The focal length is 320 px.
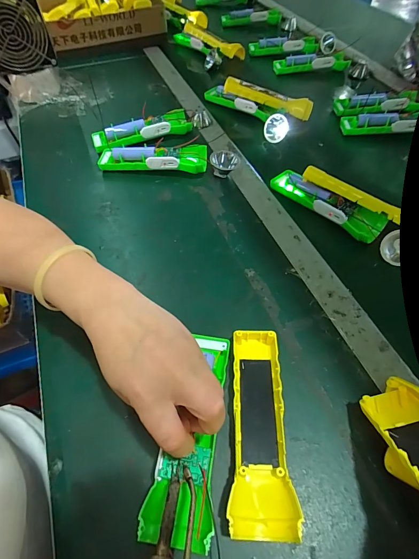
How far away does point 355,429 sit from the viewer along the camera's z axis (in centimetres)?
28.3

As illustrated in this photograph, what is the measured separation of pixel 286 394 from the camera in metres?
0.30

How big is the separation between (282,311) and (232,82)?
1.458 feet

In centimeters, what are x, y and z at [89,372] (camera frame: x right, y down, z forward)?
(-11.8, 9.1, 31.5)

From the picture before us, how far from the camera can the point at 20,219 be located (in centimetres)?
30.0

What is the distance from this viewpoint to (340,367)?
1.039 feet

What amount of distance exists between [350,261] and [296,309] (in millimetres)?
211

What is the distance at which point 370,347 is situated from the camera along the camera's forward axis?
1.077 feet

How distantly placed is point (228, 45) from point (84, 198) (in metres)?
0.53

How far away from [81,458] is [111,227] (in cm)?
27.5

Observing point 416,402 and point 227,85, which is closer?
point 416,402

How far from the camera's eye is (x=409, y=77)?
67.3cm

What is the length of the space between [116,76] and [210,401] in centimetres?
73.6

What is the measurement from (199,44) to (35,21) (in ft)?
1.18

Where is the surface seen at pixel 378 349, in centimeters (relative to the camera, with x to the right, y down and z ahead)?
(17.2, 7.2, 32.6)

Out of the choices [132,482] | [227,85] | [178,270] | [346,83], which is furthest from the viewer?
[346,83]

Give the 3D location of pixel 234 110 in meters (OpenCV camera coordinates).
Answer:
(0.048, -0.325, 0.614)

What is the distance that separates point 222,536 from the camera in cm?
24.0

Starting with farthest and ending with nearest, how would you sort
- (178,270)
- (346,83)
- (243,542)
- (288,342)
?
(346,83) → (178,270) → (288,342) → (243,542)

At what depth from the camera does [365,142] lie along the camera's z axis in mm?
598

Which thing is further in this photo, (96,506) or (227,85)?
(227,85)

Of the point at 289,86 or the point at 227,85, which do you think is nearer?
the point at 227,85

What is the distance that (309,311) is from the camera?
35.3cm
